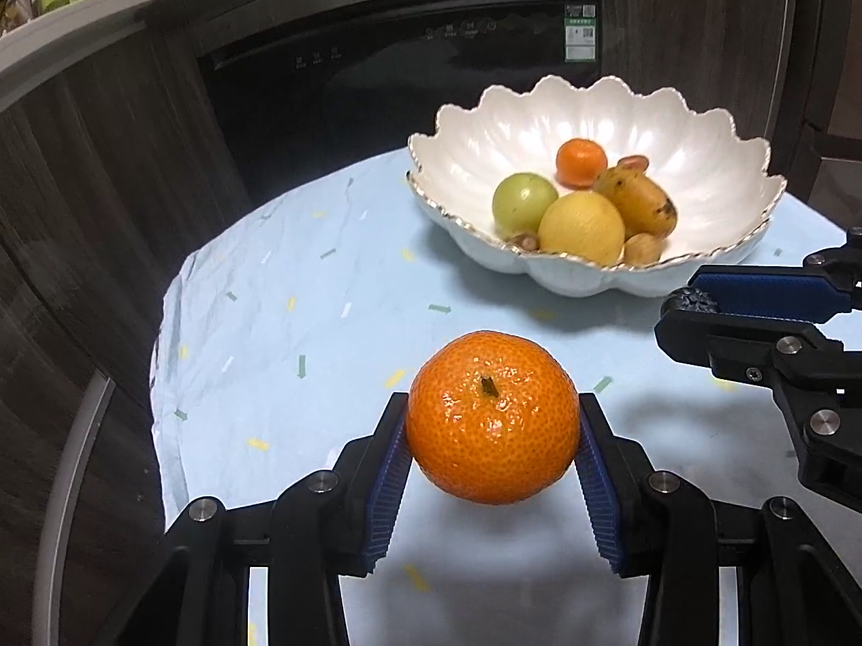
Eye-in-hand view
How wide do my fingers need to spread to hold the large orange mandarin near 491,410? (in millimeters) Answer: 43
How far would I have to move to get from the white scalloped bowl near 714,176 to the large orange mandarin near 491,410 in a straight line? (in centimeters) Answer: 32.1
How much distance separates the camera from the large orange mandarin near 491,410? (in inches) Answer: 3.6
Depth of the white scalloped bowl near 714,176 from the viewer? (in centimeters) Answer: 31.4
